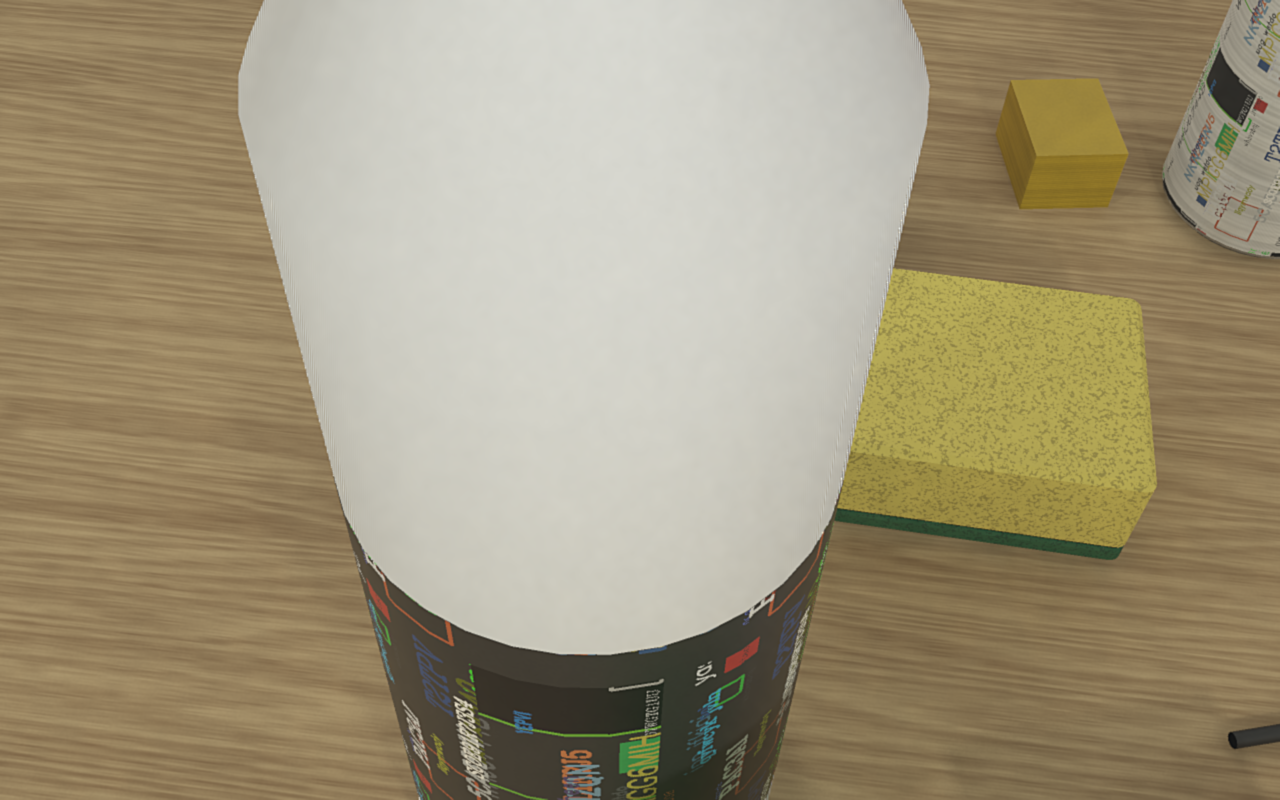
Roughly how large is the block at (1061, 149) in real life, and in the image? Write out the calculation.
Physical span ≈ 4.7 cm
Edge pixels: (1060, 79), (1063, 207)
Span in pixels = sqrt((1063 - 1060)^2 + (207 - 79)^2) = 128 px
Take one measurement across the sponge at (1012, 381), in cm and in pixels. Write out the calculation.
Physical span ≈ 7.9 cm
Edge pixels: (989, 542), (1026, 285)
Span in pixels = sqrt((1026 - 989)^2 + (542 - 285)^2) = 260 px
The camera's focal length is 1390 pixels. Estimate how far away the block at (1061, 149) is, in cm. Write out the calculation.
Depth = focal length * physical span / span in pixels = 1390 * 4.7 / 128 = 51.0 cm
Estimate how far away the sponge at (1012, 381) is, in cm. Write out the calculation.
Depth = focal length * physical span / span in pixels = 1390 * 7.9 / 260 = 42.2 cm
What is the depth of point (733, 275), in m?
0.153
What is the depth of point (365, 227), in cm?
15.4
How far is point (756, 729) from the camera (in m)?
0.264
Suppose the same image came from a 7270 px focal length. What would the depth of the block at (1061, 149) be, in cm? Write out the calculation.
Depth = focal length * physical span / span in pixels = 7270 * 4.7 / 128 = 266.9 cm
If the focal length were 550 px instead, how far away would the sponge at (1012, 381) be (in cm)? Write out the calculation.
Depth = focal length * physical span / span in pixels = 550 * 7.9 / 260 = 16.7 cm
